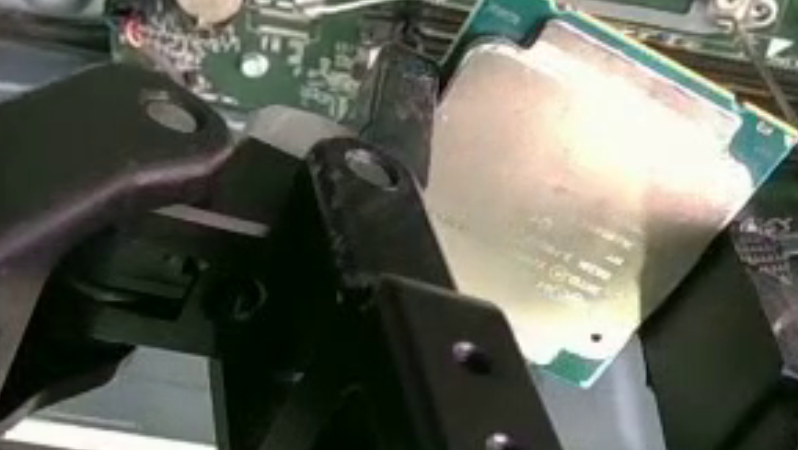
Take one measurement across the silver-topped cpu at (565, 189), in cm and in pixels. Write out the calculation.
Real size ≈ 4.0 cm
Edges: (434, 114), (695, 264)
Size in pixels = √((695 − 434)² + (264 − 114)²) = 301 px
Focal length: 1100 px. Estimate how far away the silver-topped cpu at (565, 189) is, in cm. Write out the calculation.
Depth = focal length × real size ÷ size in pixels = 1100 × 4.0 ÷ 301 = 14.6 cm
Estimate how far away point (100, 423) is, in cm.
22.3
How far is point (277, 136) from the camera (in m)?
0.12
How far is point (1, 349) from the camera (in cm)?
8.8
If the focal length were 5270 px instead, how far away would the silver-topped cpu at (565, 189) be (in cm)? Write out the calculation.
Depth = focal length × real size ÷ size in pixels = 5270 × 4.0 ÷ 301 = 70.0 cm
